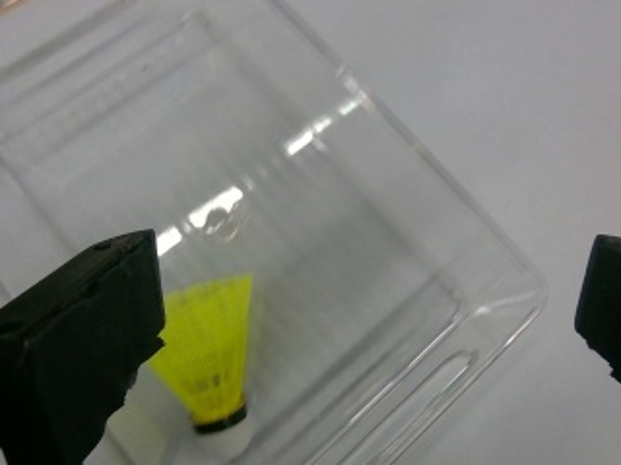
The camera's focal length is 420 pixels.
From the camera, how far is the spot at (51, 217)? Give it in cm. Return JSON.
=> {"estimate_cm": 24.1}
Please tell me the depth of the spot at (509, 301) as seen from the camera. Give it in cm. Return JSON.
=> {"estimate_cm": 23.5}
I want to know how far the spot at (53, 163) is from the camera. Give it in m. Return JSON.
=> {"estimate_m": 0.248}
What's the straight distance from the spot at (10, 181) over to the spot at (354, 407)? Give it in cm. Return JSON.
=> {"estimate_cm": 23.0}
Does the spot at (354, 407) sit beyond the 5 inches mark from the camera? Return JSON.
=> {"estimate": true}
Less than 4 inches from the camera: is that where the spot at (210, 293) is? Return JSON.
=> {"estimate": false}
